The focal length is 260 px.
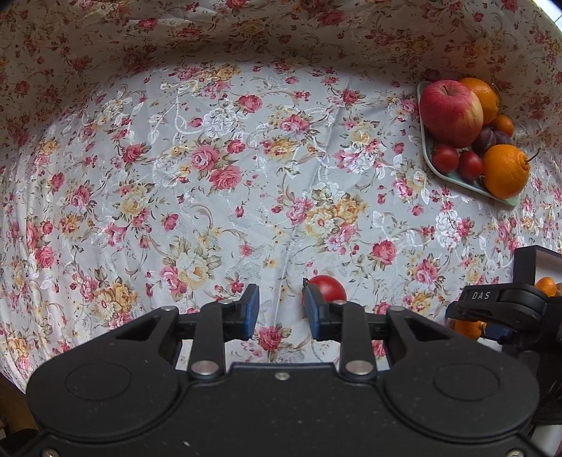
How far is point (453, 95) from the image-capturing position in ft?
0.69

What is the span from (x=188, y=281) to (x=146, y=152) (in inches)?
5.48

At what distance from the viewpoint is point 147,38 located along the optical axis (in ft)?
0.74

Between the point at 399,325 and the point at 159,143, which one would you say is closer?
the point at 399,325

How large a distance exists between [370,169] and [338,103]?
8.2 cm

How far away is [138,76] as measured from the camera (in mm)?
255

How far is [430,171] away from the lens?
26.2 cm

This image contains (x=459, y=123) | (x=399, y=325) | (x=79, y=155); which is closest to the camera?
(x=399, y=325)

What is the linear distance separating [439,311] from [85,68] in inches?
21.30

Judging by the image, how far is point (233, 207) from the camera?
23.3 cm

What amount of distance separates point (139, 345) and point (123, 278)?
0.18 metres

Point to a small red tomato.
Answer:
[327, 287]

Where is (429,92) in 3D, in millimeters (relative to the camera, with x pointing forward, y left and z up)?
(224, -158, 147)

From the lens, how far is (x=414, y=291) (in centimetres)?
23.2

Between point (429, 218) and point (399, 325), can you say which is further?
point (429, 218)

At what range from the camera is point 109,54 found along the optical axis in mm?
236

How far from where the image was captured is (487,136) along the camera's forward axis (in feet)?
0.81

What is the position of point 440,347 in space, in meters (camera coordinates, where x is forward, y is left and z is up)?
(0.061, -0.046, -0.035)
